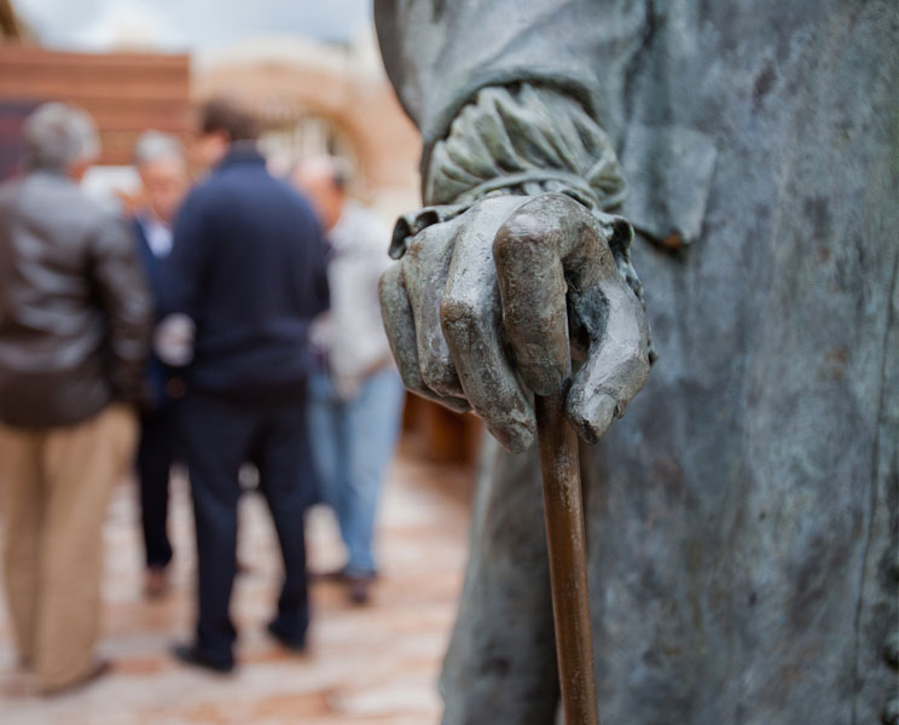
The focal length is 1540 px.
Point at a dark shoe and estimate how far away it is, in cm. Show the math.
Location: (83, 680)
Edges: (44, 694), (111, 665)
Size in the image = sqrt((111 - 44)^2 + (694 - 665)^2) = 73 px
Real size: about 22.5 cm
Distance = focal length * real size / size in the image = 1540 * 22.5 / 73 = 474.7 cm
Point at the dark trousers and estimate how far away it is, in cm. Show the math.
Location: (221, 494)
Edges: (231, 661), (243, 402)
Size in the image = sqrt((243 - 231)^2 + (661 - 402)^2) = 259 px
Real size: about 78.9 cm
Distance = focal length * real size / size in the image = 1540 * 78.9 / 259 = 469.1 cm
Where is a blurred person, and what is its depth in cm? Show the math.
Location: (245, 367)
Edges: (231, 667), (236, 106)
Size in the image = sqrt((236 - 231)^2 + (667 - 106)^2) = 561 px
Real size: about 167.8 cm
Distance = focal length * real size / size in the image = 1540 * 167.8 / 561 = 460.6 cm
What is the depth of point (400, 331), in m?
2.369
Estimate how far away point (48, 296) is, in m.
4.428
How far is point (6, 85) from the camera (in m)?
6.581
